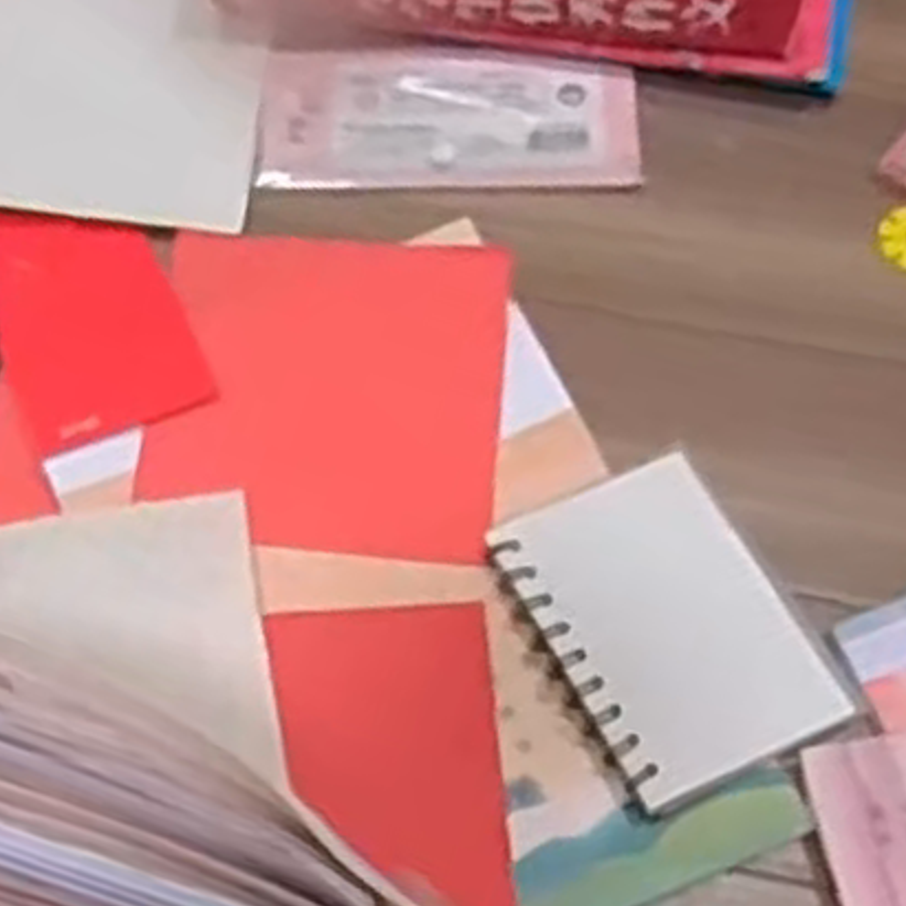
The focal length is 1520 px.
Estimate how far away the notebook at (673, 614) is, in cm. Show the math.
Endpoints: (585, 488), (758, 768)
Actual size ~ 12.6 cm
Size in the image = sqrt((758 - 585)**2 + (768 - 488)**2) = 329 px
Depth = focal length * actual size / size in the image = 1520 * 12.6 / 329 = 58.2 cm
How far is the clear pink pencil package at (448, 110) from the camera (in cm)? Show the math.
Endpoints: (258, 120), (638, 120)
Actual size ~ 17.3 cm
Size in the image = 638 - 258 = 380 px
Depth = focal length * actual size / size in the image = 1520 * 17.3 / 380 = 69.2 cm
